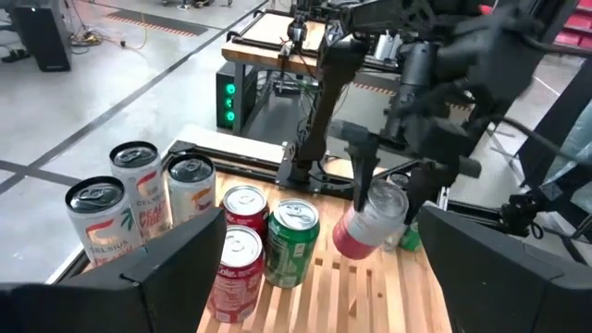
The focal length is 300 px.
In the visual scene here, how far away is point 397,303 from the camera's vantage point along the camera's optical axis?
60.8 cm

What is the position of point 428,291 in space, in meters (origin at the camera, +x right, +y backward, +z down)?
(0.281, -0.640, 0.264)

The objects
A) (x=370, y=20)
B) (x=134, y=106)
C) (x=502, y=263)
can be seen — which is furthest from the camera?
(x=134, y=106)

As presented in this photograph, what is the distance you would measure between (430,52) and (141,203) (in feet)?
1.265

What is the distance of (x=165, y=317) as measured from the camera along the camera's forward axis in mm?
67

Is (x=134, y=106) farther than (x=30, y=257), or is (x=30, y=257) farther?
(x=134, y=106)

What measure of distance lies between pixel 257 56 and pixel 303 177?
107.1cm

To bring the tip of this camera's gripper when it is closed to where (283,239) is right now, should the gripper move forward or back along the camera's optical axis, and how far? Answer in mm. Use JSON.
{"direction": "forward", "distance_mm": 249}

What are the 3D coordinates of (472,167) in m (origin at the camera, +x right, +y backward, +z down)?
(0.202, -0.345, -0.001)

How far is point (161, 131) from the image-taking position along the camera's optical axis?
7.668 feet

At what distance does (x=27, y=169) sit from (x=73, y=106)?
0.808m

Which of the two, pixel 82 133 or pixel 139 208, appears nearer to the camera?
pixel 139 208

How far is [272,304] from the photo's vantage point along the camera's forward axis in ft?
1.323

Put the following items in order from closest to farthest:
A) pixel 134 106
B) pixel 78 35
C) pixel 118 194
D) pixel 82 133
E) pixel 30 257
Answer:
pixel 118 194
pixel 30 257
pixel 82 133
pixel 134 106
pixel 78 35

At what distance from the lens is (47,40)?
267.0 centimetres

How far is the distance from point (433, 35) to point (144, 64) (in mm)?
3556

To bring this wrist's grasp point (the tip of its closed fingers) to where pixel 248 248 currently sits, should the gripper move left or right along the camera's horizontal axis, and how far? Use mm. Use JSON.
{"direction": "left", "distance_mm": 63}

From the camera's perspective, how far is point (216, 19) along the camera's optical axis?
4787 mm

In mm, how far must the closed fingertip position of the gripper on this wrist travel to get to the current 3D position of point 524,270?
60

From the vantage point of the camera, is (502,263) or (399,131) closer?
(502,263)

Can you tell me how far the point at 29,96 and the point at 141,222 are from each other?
9.697 feet

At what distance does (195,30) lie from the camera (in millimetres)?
4287

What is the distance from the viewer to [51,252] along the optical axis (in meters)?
1.447

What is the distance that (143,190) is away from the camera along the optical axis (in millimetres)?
367

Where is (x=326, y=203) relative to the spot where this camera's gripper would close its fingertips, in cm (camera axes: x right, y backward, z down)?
(6.6, -70.5, 7.3)

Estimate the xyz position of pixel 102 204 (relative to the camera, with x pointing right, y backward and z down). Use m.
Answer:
(-0.197, -0.299, 0.036)

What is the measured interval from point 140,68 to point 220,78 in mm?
1496
